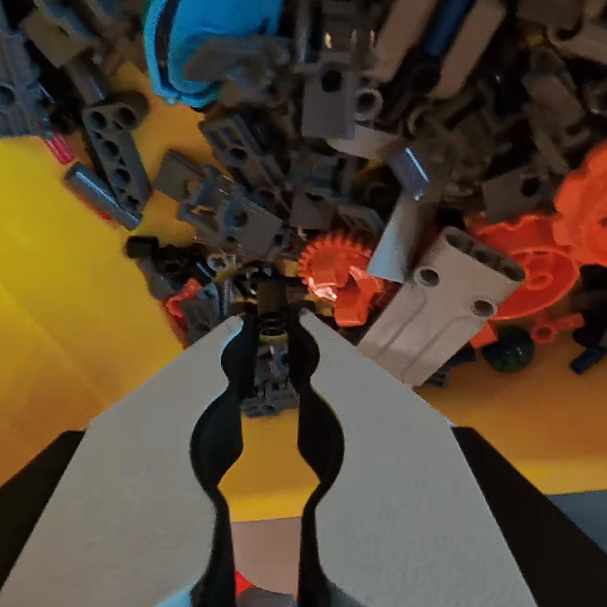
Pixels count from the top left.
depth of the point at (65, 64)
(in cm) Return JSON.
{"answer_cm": 15}
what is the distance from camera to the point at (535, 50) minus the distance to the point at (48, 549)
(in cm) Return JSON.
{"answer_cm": 6}
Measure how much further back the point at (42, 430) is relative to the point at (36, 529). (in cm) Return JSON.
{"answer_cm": 8}
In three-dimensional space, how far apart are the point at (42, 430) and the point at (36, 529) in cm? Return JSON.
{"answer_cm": 8}
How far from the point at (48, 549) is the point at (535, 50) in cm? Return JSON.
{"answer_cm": 13}
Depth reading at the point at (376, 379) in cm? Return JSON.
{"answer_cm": 11}
